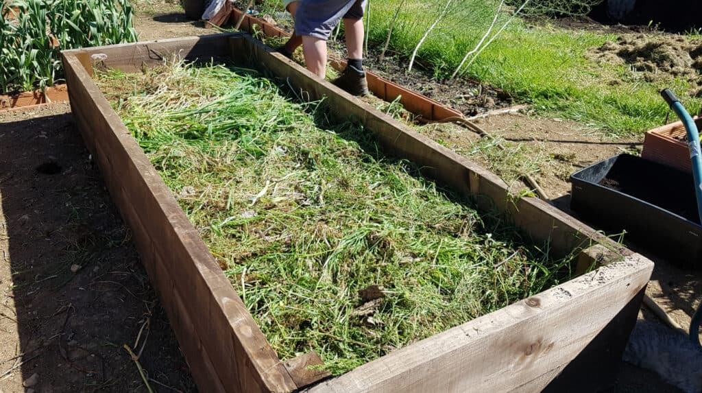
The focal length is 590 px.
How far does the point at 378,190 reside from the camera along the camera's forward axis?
2635 mm

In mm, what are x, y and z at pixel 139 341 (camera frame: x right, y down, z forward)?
(-860, 588, 2408)

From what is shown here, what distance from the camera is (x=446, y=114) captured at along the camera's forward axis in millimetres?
4281

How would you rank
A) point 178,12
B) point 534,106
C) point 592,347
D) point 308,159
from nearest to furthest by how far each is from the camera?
point 592,347, point 308,159, point 534,106, point 178,12

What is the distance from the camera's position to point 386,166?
2.81 meters

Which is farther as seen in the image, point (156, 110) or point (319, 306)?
point (156, 110)

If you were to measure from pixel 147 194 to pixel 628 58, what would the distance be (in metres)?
5.57

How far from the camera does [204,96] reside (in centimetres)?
354

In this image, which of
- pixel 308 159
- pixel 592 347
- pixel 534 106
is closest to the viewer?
pixel 592 347

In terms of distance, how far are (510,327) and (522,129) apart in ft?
10.2

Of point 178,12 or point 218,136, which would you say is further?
point 178,12

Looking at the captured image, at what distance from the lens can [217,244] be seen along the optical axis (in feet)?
7.31

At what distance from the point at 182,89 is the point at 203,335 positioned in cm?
212

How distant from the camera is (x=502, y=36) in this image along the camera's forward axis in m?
6.69

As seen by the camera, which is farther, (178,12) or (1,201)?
(178,12)

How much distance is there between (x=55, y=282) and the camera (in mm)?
2717

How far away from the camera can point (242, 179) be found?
107 inches

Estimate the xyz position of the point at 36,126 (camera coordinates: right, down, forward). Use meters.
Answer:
(-2.27, -0.50, 4.27)

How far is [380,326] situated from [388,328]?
0.03 metres

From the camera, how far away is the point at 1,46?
14.4 feet

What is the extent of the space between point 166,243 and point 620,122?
370cm

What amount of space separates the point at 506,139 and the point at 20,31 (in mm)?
3639

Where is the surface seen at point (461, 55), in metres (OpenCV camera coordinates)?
(1.05, -1.33, 5.61)
